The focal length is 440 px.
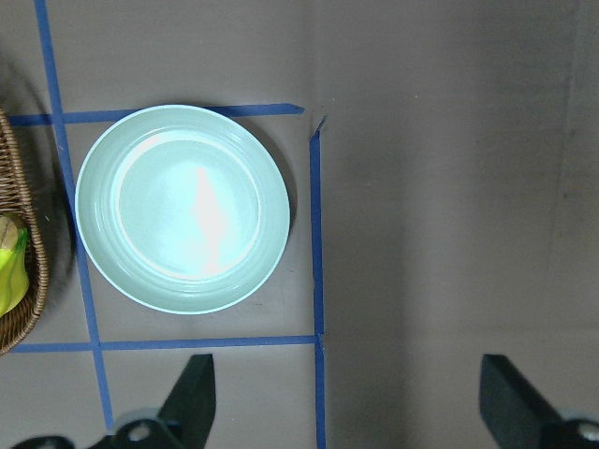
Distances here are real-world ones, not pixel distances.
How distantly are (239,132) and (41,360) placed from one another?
33.6cm

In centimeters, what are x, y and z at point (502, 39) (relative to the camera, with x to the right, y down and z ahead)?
(17.5, -16.6, 39.3)

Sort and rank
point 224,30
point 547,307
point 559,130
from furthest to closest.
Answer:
point 547,307, point 559,130, point 224,30

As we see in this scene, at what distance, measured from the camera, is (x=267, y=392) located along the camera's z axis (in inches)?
19.31

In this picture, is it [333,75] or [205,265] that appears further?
[205,265]

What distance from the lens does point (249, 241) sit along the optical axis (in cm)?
43.3

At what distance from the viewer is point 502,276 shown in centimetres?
45.6

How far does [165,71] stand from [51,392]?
375mm

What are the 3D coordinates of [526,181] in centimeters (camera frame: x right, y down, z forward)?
(21.5, -4.2, 42.9)

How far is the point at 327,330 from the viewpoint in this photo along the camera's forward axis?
0.470m

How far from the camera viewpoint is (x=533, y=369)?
0.488 meters

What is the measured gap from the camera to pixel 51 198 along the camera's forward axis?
428 mm

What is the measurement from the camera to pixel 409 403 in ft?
1.627

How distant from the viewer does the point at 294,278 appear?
0.454m

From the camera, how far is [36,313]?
41.1 cm

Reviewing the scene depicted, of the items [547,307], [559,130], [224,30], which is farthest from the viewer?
[547,307]

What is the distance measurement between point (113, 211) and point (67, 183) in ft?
0.176

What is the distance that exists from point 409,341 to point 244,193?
239 millimetres

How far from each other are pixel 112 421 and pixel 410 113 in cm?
46.9

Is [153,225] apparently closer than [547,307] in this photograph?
Yes

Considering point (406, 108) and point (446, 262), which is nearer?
point (406, 108)

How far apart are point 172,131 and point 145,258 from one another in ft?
0.426

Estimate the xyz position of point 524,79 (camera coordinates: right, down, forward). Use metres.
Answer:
(0.200, -0.133, 0.403)
